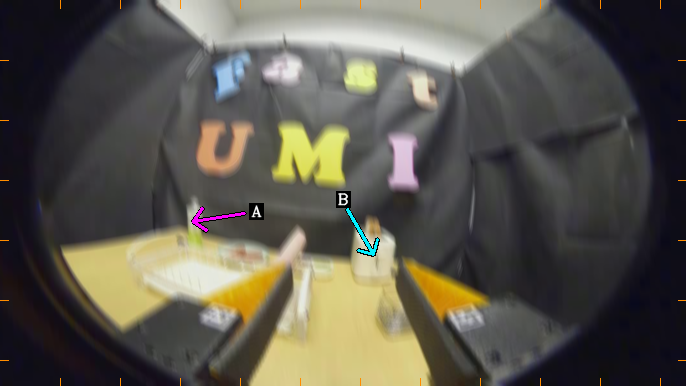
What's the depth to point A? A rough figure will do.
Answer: Approx. 23in.
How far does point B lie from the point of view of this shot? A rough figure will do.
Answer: Approx. 23in.
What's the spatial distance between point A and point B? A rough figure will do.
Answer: Approx. 25in.
